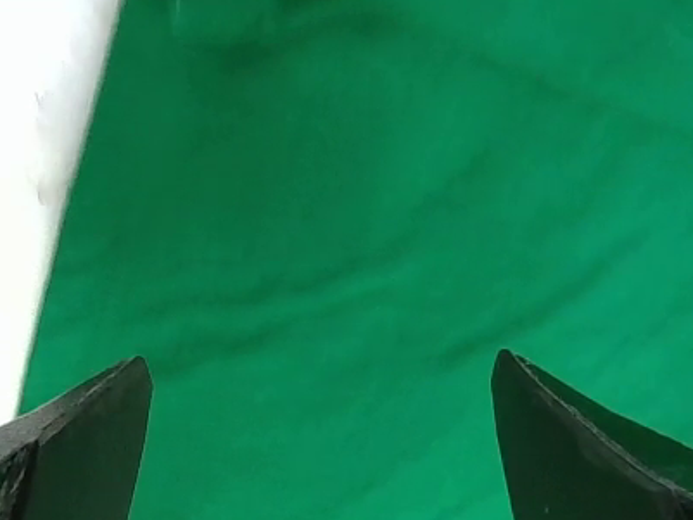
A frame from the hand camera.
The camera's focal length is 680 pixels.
Q1. Tell me by how much point (524, 123) is farther from the camera than point (7, 140). Use millimeters.
A1. approx. 36 mm

Q2. Q: distance between point (645, 71) and point (7, 140)? Use millimeters.
A2. approx. 182 mm

Q3. From where the camera sits, does point (18, 284) lie nearer than point (645, 71)?
A3. yep

